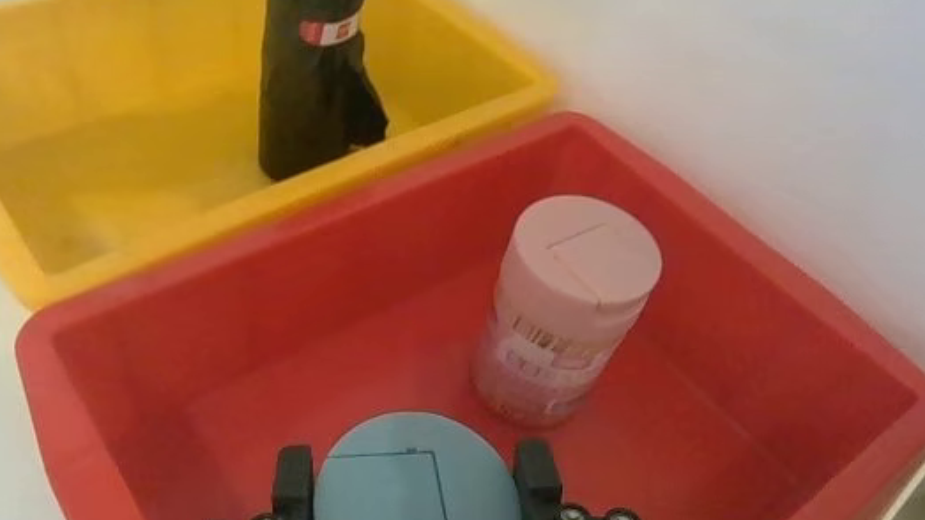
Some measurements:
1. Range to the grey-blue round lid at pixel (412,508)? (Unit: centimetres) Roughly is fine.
Around 16 cm.
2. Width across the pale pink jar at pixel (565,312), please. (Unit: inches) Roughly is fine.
About 2 in, judging by the image.
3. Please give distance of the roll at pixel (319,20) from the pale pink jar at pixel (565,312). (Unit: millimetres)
They're about 151 mm apart.
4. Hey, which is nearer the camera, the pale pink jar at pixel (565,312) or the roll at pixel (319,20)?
It looks like the pale pink jar is nearer.
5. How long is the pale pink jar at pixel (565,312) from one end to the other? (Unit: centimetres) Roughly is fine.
I'd put the pale pink jar at pixel (565,312) at 9 cm.
